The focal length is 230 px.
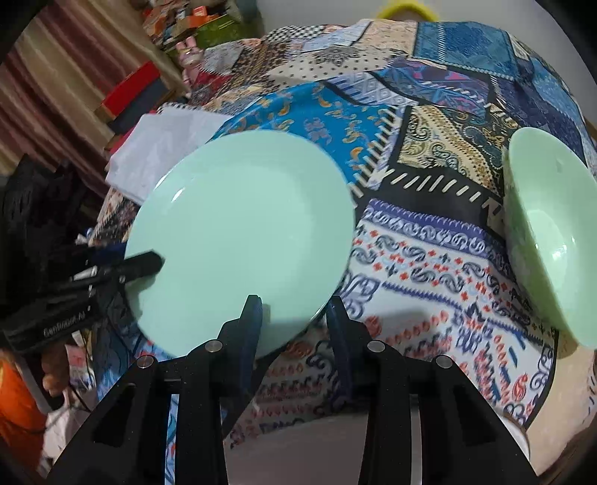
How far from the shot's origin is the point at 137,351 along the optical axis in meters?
0.144

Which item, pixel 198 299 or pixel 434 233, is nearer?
pixel 434 233

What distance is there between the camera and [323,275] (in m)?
0.124

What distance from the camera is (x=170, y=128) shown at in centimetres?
48.0

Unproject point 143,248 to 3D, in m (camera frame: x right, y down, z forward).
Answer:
(-0.126, 0.000, 0.168)

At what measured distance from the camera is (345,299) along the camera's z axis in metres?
0.126

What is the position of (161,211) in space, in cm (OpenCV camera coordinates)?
(-11.5, -3.2, 17.9)

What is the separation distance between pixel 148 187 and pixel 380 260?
1.849 feet

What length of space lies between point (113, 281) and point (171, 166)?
17.07 inches

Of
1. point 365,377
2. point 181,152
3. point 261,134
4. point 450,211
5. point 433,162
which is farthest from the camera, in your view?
point 181,152

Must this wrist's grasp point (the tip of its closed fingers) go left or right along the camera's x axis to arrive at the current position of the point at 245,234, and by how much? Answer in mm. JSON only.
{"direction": "left", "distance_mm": 32}

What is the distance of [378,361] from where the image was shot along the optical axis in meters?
0.068

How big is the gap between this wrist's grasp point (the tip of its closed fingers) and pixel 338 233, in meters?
0.052

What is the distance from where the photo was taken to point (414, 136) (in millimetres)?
152

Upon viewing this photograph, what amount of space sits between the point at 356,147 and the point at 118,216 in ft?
2.045

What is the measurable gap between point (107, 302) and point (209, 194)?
113 millimetres

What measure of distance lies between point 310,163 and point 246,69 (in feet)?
2.420

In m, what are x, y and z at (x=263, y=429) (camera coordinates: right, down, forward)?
(-0.017, 0.106, 0.104)

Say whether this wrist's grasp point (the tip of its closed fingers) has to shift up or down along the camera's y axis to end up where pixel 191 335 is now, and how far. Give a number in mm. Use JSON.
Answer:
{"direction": "down", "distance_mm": 19}

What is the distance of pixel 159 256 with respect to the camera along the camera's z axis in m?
0.160

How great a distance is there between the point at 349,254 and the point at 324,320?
0.039 meters

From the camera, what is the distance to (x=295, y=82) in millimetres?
339

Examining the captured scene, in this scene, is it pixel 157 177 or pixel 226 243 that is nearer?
pixel 226 243

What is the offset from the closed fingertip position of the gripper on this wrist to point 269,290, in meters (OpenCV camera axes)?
(-0.014, -0.012, 0.004)

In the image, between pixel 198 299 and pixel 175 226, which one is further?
pixel 175 226

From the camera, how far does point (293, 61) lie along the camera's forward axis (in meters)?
0.328

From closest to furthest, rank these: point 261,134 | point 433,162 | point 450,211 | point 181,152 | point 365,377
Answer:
point 365,377, point 450,211, point 433,162, point 261,134, point 181,152
